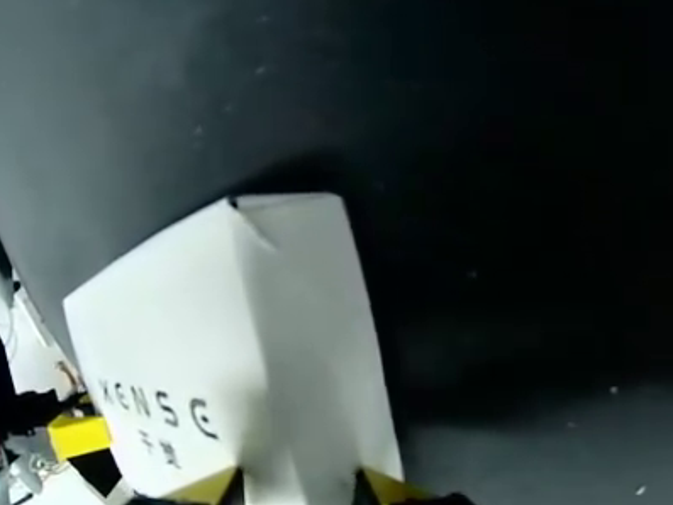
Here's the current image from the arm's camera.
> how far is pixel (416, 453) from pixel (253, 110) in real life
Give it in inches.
5.7in
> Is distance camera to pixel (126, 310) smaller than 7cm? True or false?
false
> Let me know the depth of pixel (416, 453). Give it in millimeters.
132mm
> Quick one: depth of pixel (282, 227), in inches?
3.3in
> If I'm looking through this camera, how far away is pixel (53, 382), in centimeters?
216.2cm
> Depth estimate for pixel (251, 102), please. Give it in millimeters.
102mm
